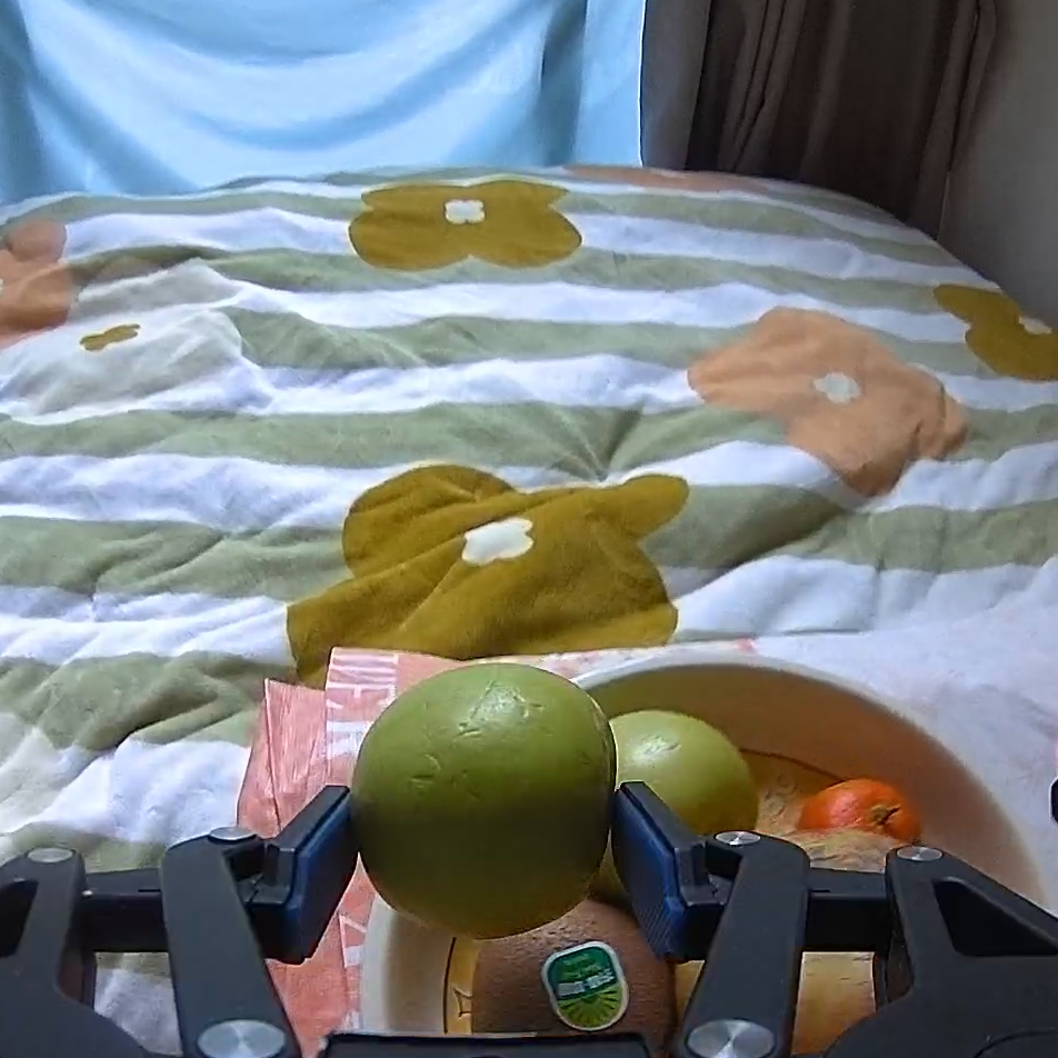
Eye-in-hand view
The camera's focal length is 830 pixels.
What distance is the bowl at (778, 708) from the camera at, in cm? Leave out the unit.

24.9

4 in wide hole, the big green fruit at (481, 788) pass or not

Yes.

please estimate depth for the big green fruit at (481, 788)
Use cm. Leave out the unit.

12.6

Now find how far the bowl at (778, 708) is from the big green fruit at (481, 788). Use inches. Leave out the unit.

6.0

